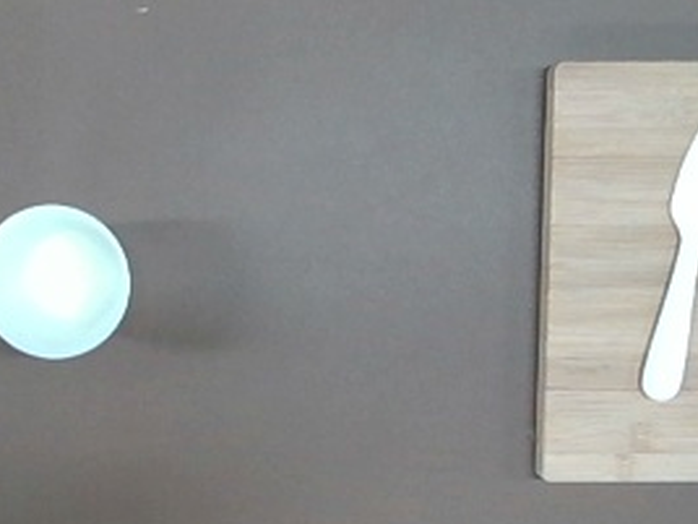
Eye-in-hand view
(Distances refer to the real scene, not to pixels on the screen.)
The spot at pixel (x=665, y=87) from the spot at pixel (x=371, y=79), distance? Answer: 16.2 cm
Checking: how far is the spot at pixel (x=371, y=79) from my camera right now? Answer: 58.2 cm
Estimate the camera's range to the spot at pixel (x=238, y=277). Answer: 57.8 cm
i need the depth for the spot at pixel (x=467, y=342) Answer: 59.0 cm
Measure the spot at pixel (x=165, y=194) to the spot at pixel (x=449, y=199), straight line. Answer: 16.1 cm
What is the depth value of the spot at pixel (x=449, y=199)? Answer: 58.7 cm
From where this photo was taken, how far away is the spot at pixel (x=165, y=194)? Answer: 57.4 cm
